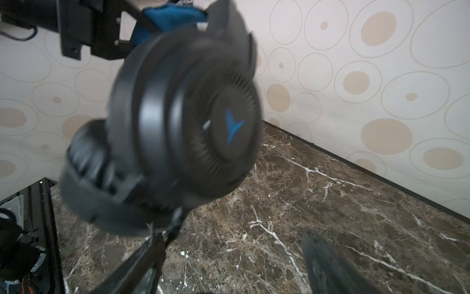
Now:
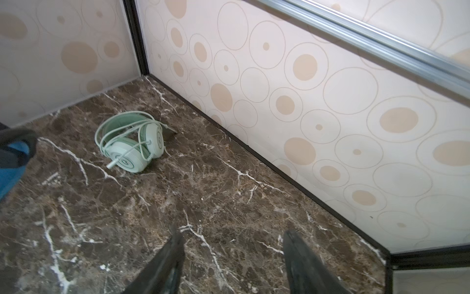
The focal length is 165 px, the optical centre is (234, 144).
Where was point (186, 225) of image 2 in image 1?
[256, 220]
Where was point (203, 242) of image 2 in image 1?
[275, 240]
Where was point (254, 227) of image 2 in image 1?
[337, 228]
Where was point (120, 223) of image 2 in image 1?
[195, 215]
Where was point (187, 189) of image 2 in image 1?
[253, 186]
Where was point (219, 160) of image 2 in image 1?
[282, 158]
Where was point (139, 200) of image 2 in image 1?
hidden
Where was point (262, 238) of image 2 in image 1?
[351, 243]
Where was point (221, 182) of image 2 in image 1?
[287, 179]
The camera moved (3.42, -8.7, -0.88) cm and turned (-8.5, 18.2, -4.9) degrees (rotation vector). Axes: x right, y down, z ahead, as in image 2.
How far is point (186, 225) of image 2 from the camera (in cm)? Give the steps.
Match in image 1: (256, 220)
Lens distortion: small, but non-square pixels can throw off triangulation
Depth by eye ≈ 44.0 cm
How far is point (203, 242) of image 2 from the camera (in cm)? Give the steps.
Match in image 1: (275, 240)
Lens distortion: small, but non-square pixels can throw off triangulation
Depth by eye ≈ 42.5 cm
